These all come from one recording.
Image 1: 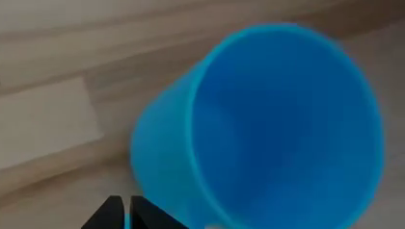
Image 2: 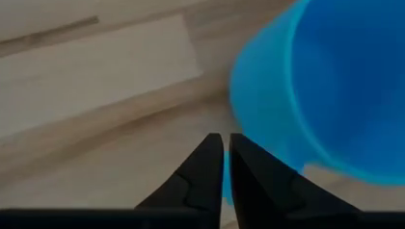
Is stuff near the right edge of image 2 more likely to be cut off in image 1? No
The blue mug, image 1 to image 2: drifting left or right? Right
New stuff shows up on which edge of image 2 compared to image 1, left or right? Left
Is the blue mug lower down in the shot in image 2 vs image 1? No
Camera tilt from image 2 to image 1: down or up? Up
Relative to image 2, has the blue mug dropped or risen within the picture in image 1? Dropped
